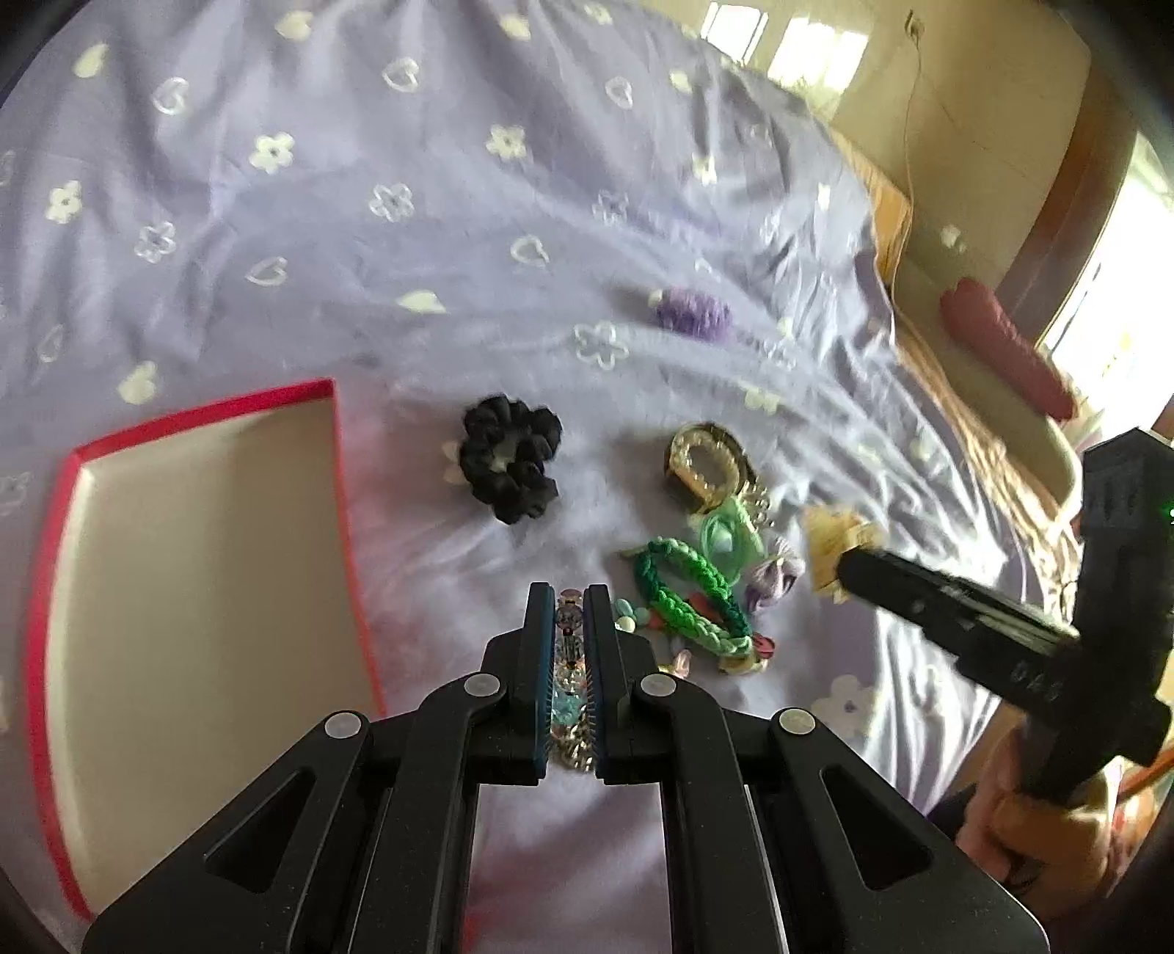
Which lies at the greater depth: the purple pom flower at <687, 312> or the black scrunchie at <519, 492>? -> purple pom flower
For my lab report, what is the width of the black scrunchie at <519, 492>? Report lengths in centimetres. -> 4.5
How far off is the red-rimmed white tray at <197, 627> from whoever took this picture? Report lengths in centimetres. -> 15.7
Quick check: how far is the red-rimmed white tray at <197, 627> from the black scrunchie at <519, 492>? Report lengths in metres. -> 0.182
